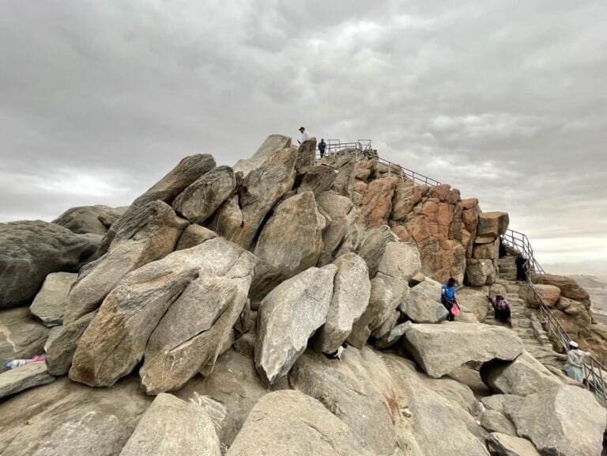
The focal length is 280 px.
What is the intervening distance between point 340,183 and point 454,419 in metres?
14.3

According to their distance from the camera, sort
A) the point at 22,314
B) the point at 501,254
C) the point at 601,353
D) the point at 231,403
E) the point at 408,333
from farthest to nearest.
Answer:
the point at 501,254 > the point at 601,353 > the point at 408,333 > the point at 22,314 > the point at 231,403

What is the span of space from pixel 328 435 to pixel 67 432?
552 cm

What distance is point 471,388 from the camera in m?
13.5

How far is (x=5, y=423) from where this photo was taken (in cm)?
612

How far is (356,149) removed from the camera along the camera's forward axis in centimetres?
5091

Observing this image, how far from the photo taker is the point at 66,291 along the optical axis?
37.1 ft

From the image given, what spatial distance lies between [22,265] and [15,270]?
293 millimetres

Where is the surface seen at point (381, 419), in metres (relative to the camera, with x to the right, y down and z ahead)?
(2.42, 5.93, 8.79)

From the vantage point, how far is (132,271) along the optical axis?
8.91m

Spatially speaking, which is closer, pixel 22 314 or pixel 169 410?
pixel 169 410

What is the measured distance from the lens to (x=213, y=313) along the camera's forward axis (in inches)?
331

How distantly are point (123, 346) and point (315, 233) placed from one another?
845cm

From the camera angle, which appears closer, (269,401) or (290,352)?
(269,401)

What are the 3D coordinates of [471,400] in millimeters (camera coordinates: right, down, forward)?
(6953, 7149, 11719)

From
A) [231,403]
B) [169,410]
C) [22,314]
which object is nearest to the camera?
[169,410]

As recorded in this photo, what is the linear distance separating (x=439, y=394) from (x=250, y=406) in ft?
26.2

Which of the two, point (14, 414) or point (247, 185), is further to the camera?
point (247, 185)

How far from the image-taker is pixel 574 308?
31109 millimetres

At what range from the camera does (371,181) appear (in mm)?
41781

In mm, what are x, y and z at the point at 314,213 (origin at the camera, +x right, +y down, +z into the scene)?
(498, -682, 13211)

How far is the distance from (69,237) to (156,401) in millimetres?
10570

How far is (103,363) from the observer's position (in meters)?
7.17
